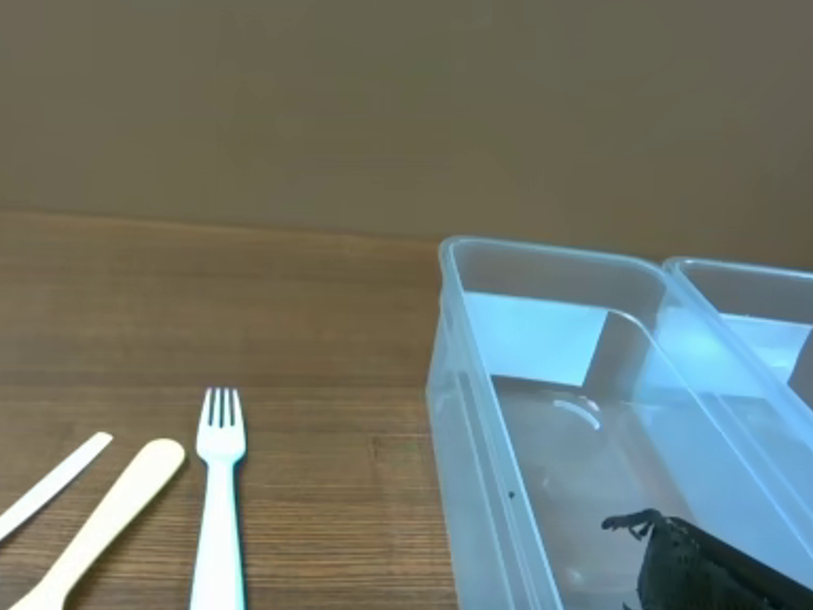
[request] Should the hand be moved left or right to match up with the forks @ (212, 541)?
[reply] In this image, the forks @ (212, 541) sits on the gripper's left.
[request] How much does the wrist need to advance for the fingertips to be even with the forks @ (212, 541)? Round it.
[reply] The remaining forward travel before the fingers are even with the forks @ (212, 541) is 6 inches.
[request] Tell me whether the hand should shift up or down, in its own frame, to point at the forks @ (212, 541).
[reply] In the tool frame, pointing straight at the forks @ (212, 541) requires the gripper to move down.
